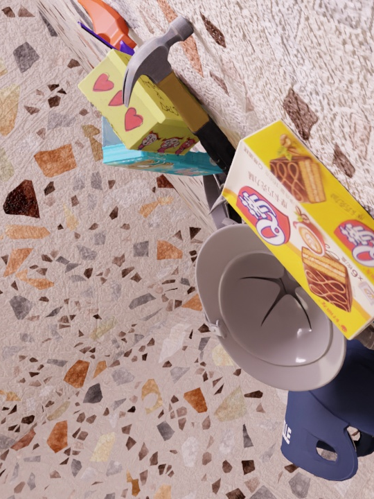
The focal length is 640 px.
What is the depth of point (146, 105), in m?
0.893
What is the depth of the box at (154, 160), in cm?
110.3
